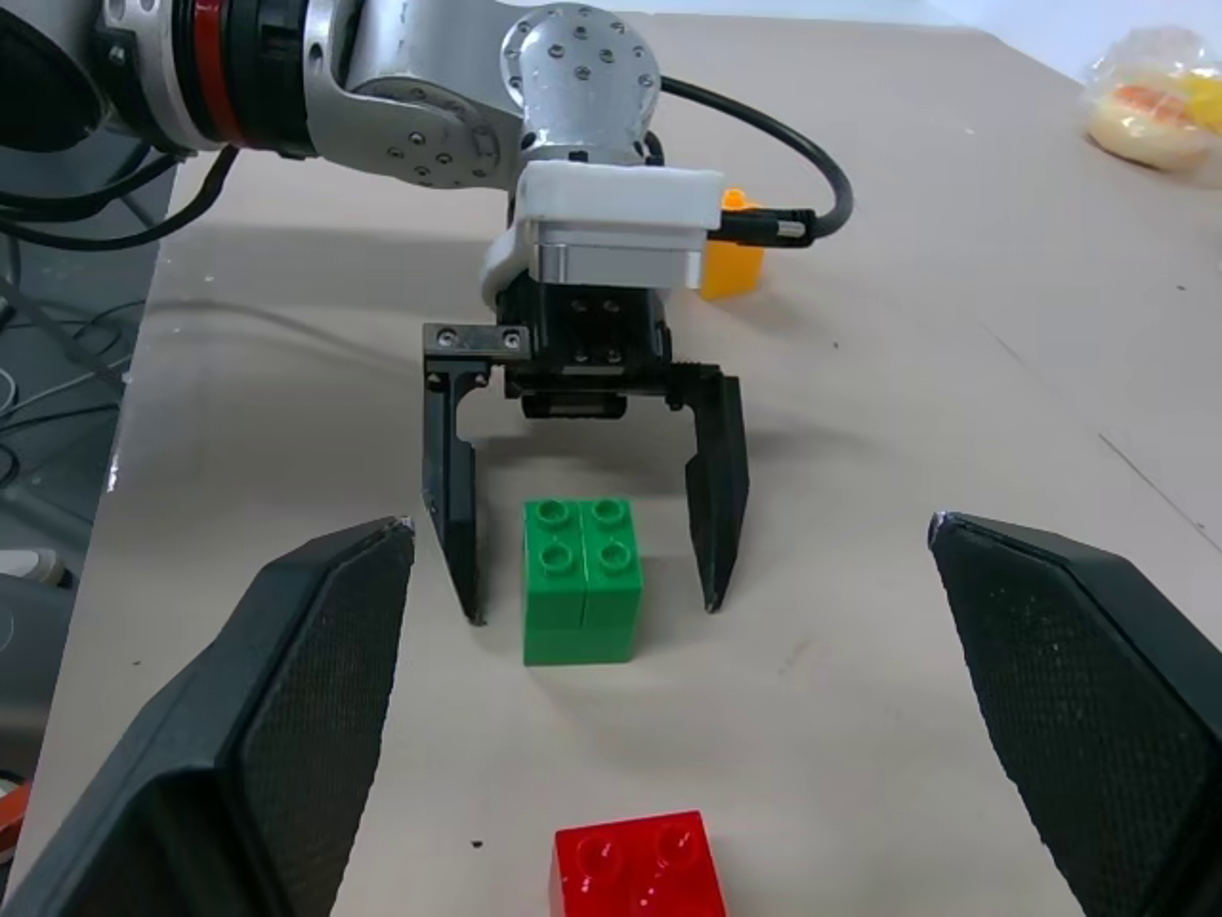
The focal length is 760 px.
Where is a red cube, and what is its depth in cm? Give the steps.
Location: (642, 868)
Opposite edges: (552, 864), (713, 864)
Span in pixels = 713 - 552 = 161 px
Physical span ≈ 3.3 cm
Depth = focal length · physical span / span in pixels = 760 · 3.3 / 161 = 15.6 cm
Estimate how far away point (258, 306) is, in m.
0.325
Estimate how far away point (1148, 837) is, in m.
0.063
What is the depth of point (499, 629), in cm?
22.6
